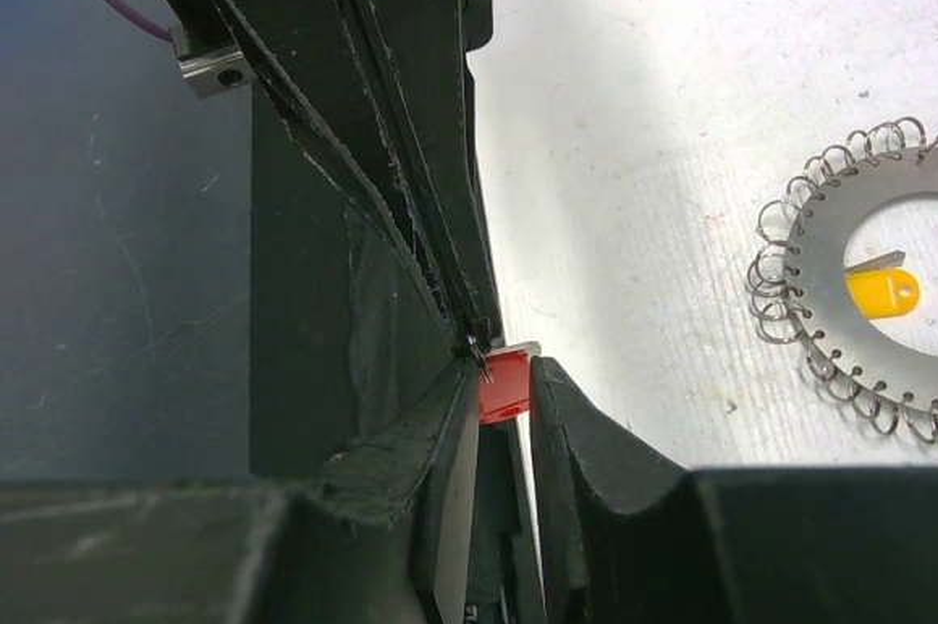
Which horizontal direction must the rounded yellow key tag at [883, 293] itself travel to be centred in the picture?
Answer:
left
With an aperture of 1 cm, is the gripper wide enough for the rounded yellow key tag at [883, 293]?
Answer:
Nope
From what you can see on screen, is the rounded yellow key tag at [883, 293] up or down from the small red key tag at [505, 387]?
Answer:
up
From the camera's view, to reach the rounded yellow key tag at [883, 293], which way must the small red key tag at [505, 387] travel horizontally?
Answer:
right
